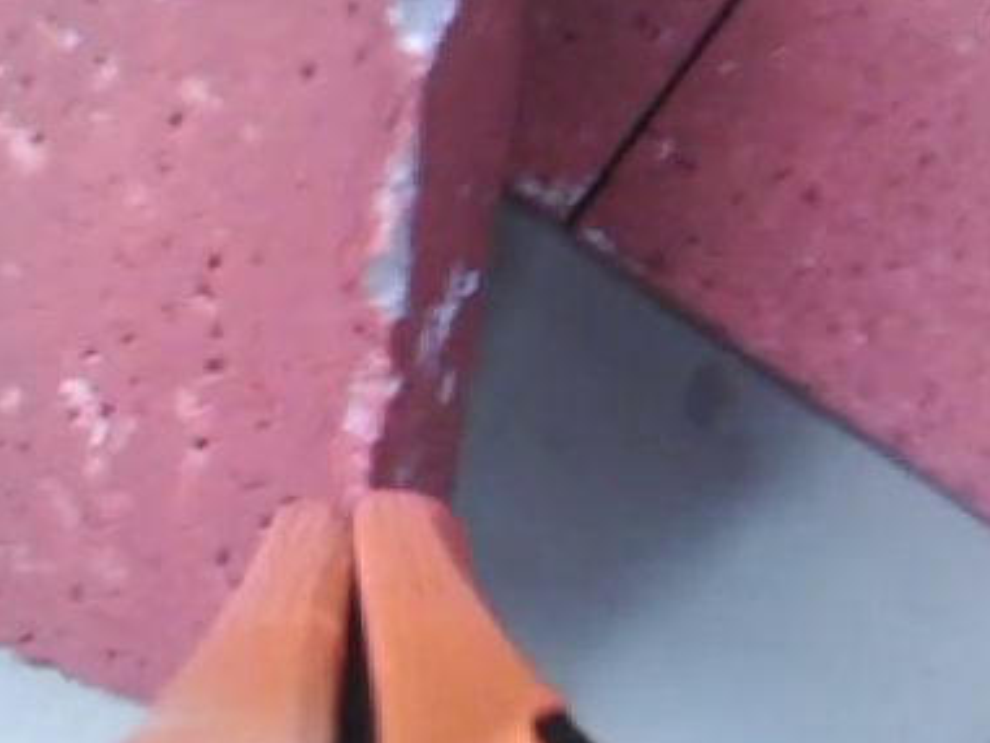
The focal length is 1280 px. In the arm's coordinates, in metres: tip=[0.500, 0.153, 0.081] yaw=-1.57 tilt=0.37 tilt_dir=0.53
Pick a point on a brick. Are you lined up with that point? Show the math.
Brick: at (921, 177)
Where the gripper would land: (464, 424)
Offset right in the picture ≈ 0.060 m
Offset up in the picture ≈ 0.041 m
Picture right, in the arm's axes = (cos(yaw), sin(yaw)) = (cos(-1.57), sin(-1.57)) = (0.001, -1.000)
Picture up, in the arm's axes = (-sin(yaw), cos(yaw)) = (1.000, 0.001)
Move = offset right × picture right + offset up × picture up = 0.060 × (0.001, -1.000) + 0.041 × (1.000, 0.001) = (0.041, -0.060) m
Target = tip + move = (0.500, 0.153) + (0.041, -0.060) = (0.541, 0.093) m
Distance to move = √(0.041² + (-0.060)²) = 0.073 m
Lined up (within 0.02 m)? 0.073 ≥ 0.02, so no
